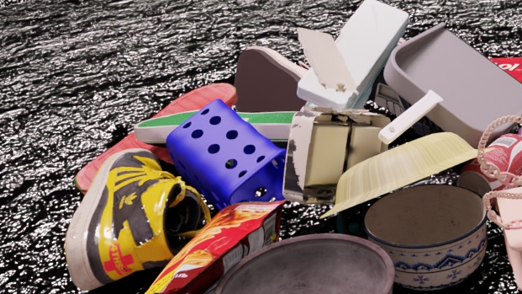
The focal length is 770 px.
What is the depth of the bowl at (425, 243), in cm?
70.8
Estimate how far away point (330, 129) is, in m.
0.80
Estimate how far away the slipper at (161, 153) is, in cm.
104.3
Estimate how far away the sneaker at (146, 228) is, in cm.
84.2
